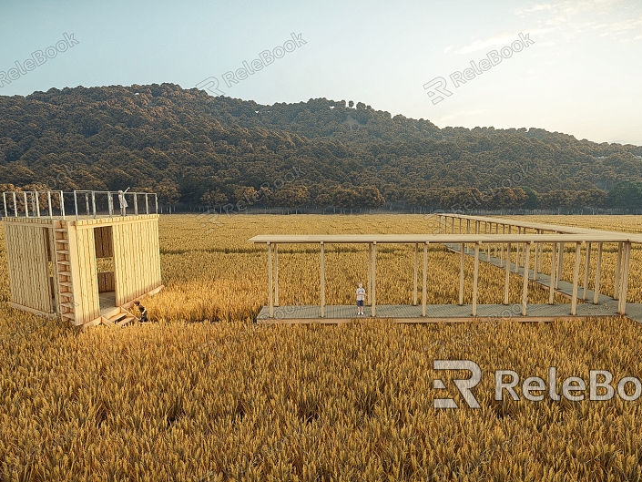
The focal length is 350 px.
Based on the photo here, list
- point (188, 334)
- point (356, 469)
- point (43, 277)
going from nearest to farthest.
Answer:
1. point (356, 469)
2. point (188, 334)
3. point (43, 277)

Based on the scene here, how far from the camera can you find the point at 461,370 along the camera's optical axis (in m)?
7.79

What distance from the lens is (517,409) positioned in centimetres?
631

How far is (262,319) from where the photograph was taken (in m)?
11.6

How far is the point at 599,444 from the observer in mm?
5139

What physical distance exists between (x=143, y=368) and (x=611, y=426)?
914 centimetres

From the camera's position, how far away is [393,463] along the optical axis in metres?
5.04

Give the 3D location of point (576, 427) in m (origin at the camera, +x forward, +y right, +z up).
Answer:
(5.64, 4.24, -3.09)

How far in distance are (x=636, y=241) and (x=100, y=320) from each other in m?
18.3

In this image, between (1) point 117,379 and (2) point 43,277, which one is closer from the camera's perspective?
(1) point 117,379

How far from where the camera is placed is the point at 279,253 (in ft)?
90.8

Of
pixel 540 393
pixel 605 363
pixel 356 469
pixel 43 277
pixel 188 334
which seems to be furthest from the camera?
pixel 43 277

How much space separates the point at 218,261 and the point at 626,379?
72.1 feet

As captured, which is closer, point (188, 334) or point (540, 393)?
point (540, 393)

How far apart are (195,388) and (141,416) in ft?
3.42

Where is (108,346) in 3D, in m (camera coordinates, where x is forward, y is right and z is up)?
(9.69, -5.59, -2.81)

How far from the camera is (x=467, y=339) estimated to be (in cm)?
970

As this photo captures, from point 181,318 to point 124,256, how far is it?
3540mm

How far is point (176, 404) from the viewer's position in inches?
271

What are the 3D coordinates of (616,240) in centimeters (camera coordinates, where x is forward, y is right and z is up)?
(1197, 1046, 2)

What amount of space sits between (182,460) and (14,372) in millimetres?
5679

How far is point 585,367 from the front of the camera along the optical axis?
24.8 feet

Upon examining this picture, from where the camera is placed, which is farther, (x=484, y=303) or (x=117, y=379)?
(x=484, y=303)
